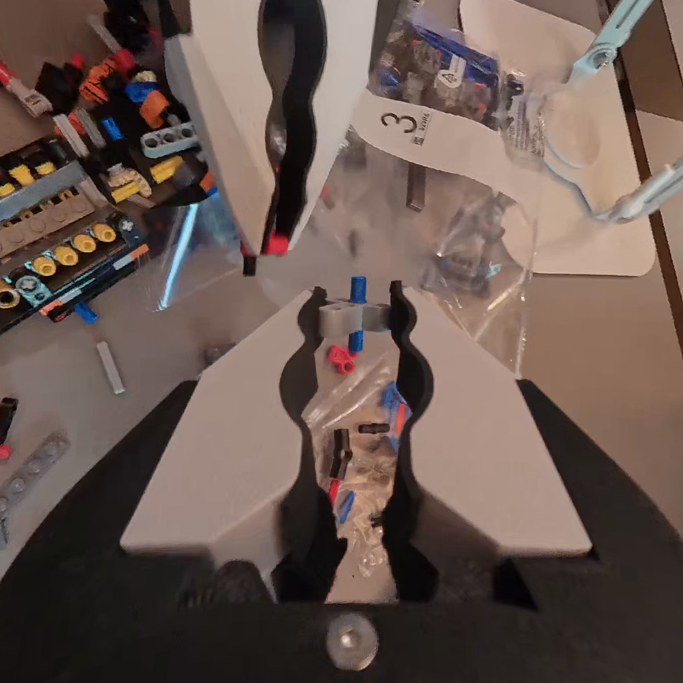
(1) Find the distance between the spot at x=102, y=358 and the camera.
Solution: roughly 0.192 m
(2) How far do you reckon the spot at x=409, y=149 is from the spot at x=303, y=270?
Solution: roughly 0.088 m
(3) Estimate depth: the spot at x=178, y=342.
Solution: roughly 0.209 m
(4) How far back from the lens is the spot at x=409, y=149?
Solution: roughly 0.237 m
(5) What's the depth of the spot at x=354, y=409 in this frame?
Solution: roughly 0.234 m
